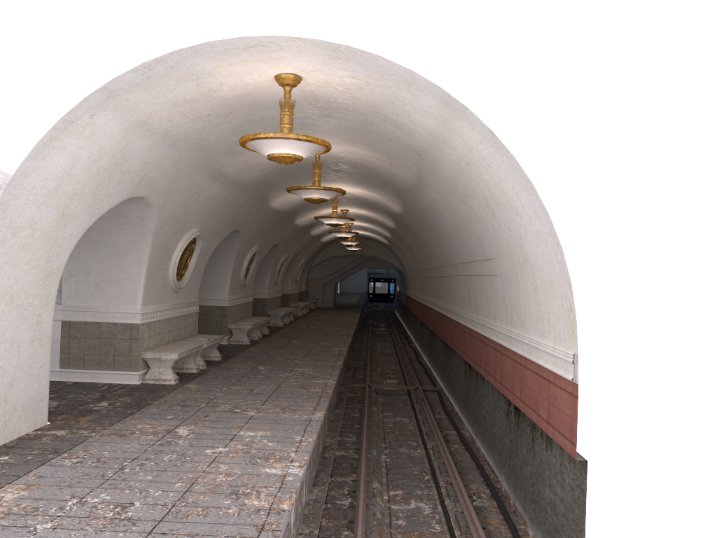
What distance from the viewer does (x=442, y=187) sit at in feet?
30.4

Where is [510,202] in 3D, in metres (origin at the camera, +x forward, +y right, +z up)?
(6.59, 1.61, 0.71)

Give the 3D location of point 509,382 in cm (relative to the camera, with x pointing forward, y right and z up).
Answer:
(827, 201, -151)

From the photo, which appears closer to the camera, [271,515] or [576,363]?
[271,515]

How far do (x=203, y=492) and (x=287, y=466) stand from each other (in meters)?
1.01

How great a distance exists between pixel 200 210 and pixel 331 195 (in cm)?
252

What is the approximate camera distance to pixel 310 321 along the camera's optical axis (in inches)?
970

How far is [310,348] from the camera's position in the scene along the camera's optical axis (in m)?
15.7

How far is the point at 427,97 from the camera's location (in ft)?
19.9

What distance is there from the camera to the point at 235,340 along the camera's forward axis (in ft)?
52.8

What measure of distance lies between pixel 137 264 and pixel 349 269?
2637cm

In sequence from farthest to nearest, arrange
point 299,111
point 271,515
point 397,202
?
point 397,202
point 299,111
point 271,515

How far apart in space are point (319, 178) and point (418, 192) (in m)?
2.00

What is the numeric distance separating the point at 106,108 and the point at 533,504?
6.35 metres

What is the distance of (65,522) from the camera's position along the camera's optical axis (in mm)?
4483

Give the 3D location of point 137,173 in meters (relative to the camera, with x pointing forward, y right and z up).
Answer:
(7.87, -2.80, 1.21)

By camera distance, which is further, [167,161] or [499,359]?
[499,359]

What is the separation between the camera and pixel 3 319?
6.29 metres

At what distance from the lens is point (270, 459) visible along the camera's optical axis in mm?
6179

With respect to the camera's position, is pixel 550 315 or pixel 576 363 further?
pixel 550 315

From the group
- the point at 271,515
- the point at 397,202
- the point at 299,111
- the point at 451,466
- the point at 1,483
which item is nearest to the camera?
the point at 271,515

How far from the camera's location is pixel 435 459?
9.95m

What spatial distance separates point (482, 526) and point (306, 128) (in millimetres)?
5836
